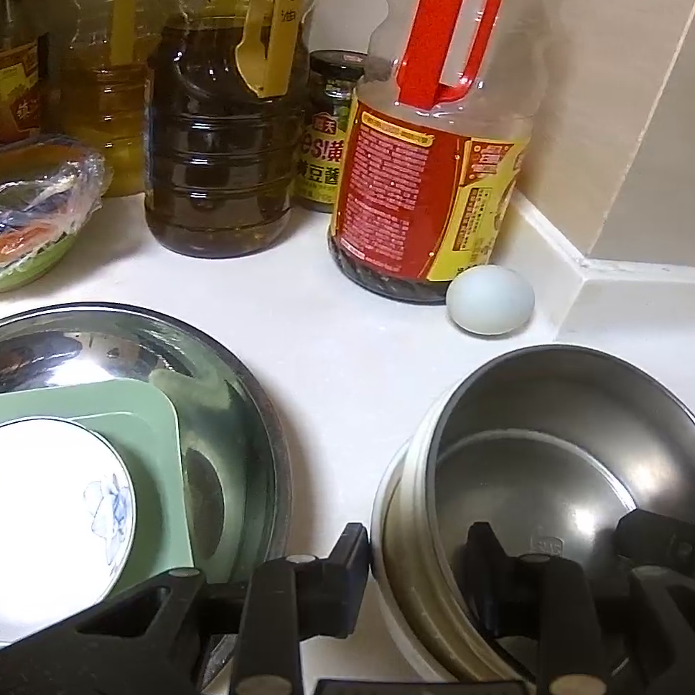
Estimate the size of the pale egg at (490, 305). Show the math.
True size: about 4.6 cm
Endpoints: (490, 264), (490, 338)
Size in pixels = 338 - 264 = 74 px
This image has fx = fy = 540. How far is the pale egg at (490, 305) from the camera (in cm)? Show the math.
Depth = focal length * true size / size in pixels = 540 * 4.6 / 74 = 33.6 cm
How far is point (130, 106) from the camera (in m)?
0.32
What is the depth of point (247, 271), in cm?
33.6
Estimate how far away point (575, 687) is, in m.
0.06
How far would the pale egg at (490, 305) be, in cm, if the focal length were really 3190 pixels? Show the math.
Depth = focal length * true size / size in pixels = 3190 * 4.6 / 74 = 198.3 cm
